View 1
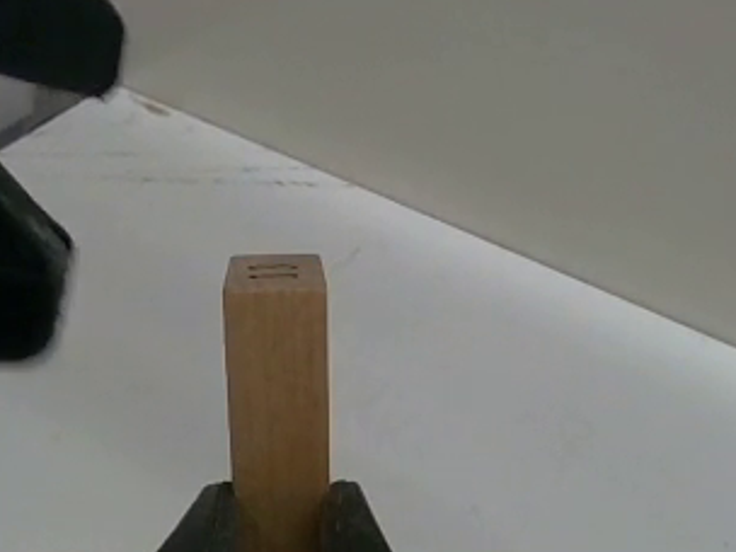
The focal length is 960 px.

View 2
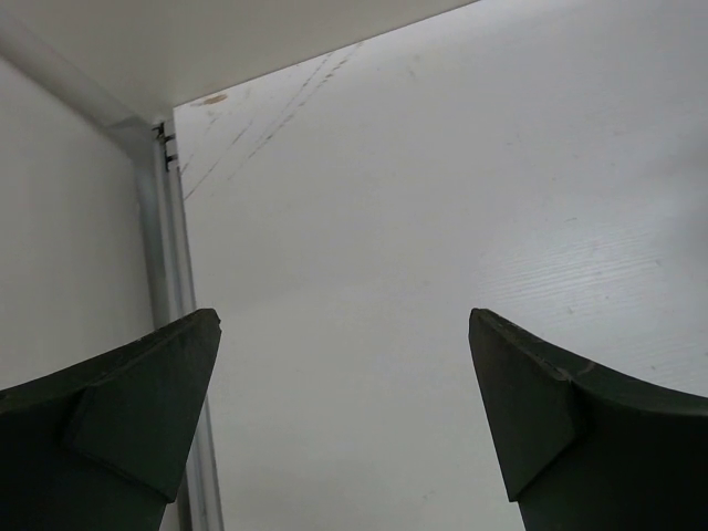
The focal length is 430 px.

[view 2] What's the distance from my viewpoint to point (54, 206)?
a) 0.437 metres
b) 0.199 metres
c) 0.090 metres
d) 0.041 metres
a
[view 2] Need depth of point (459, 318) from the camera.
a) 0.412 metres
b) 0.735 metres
a
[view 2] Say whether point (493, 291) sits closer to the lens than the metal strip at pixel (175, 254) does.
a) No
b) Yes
b
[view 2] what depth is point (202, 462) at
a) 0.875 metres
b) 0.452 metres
b
